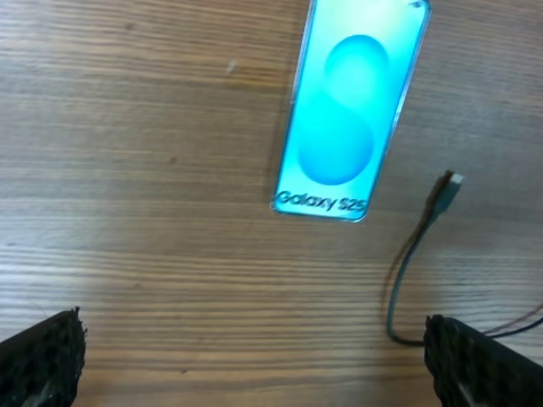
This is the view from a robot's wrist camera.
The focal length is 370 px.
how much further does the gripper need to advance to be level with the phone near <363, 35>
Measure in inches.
6.5 inches
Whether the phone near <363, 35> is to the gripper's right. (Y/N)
Y
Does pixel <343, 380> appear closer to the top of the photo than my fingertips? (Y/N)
N
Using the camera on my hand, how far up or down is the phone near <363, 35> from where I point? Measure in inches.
up 2.6 inches
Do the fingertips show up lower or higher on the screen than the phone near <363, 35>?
lower
